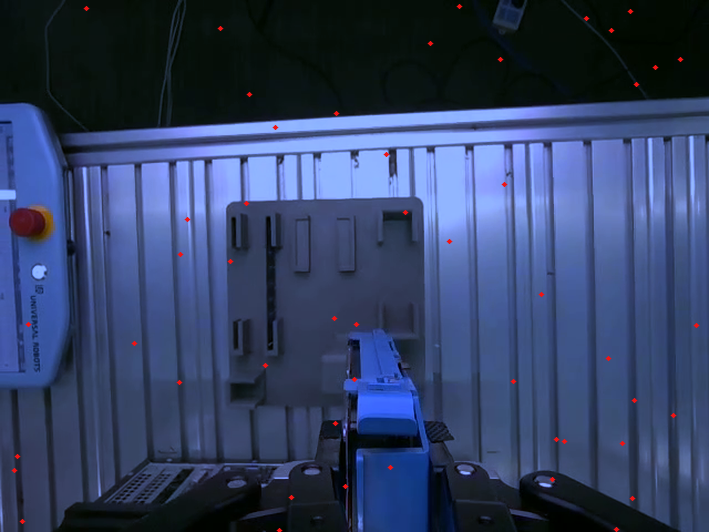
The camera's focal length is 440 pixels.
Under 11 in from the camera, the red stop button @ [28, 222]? no
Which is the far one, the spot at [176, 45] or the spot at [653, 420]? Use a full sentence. Comparing the spot at [176, 45] with the spot at [653, 420], the object at greater depth is the spot at [176, 45].
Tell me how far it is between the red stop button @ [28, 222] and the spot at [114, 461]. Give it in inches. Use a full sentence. In the real scene, the red stop button @ [28, 222] and the spot at [114, 461] are separated by 10.8 in, point to point.
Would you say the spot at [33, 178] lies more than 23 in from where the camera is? no
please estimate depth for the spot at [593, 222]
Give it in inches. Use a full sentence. The spot at [593, 222] appears at a camera distance of 17.5 in.
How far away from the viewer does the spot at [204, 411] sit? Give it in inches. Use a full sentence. The camera depth at the spot at [204, 411] is 18.8 in.
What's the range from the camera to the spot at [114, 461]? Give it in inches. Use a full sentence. Looking through the camera, the spot at [114, 461] is about 19.3 in away.
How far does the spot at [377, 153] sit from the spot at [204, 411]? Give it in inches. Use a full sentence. Measured in 3D, the distance from the spot at [204, 411] to the spot at [377, 153] is 13.2 in.
